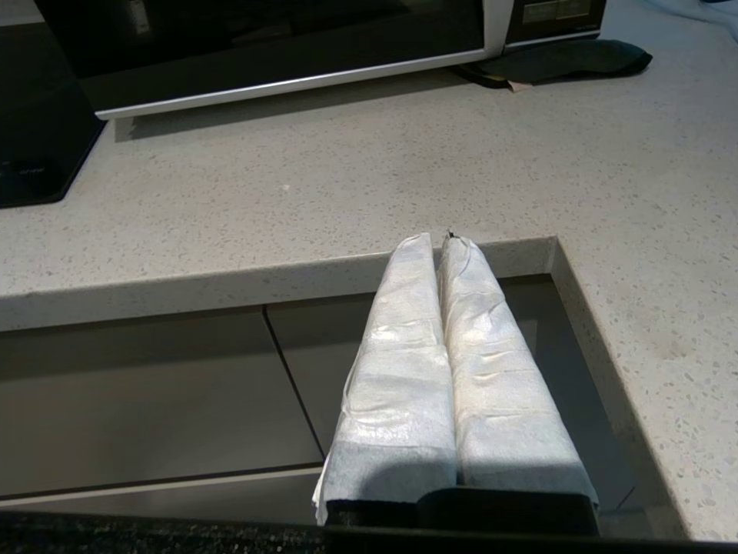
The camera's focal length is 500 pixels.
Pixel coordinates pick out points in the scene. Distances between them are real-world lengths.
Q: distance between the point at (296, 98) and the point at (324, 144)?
Best guess: 9.3 cm.
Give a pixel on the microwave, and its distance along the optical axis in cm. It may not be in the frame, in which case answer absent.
(277, 37), 42.9 cm
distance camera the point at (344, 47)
I'd estimate 44.4 cm.
